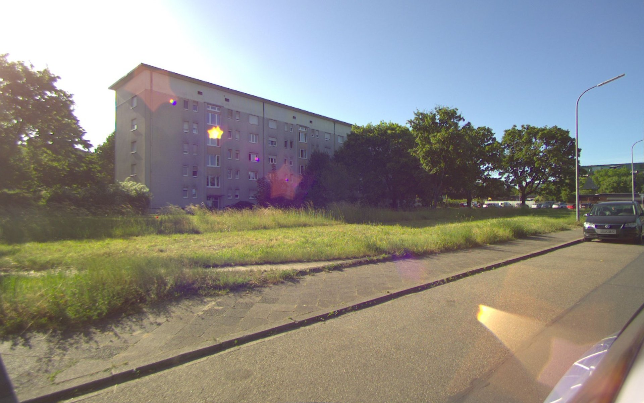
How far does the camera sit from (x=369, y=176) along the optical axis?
163 feet

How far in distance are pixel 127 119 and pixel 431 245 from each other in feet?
141

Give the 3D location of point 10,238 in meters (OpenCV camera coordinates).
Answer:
(-9.09, 1.15, 9.85)

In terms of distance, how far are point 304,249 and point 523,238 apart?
958cm

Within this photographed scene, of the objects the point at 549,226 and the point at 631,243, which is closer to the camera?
the point at 631,243

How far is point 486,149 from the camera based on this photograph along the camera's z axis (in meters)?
60.1

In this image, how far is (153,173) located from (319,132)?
97.6ft

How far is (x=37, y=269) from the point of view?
651cm

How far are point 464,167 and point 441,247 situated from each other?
95.6 feet

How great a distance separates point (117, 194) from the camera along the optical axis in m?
33.1

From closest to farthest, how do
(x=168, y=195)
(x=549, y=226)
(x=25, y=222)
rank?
(x=25, y=222), (x=549, y=226), (x=168, y=195)

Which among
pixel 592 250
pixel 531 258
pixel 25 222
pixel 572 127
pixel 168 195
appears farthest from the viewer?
pixel 572 127

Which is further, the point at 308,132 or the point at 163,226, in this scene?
the point at 308,132

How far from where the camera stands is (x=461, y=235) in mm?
11029

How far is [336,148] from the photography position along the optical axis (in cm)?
5599

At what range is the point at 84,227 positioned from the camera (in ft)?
37.0

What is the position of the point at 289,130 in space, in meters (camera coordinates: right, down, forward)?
(-4.51, -10.53, 54.08)

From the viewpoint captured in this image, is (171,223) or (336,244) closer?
(336,244)

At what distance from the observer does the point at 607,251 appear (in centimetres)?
1007

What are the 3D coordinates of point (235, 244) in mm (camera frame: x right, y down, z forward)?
(-2314, 1271, 9389)

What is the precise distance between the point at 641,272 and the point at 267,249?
8273 millimetres

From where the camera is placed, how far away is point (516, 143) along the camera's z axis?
60.3 meters

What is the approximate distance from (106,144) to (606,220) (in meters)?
68.5
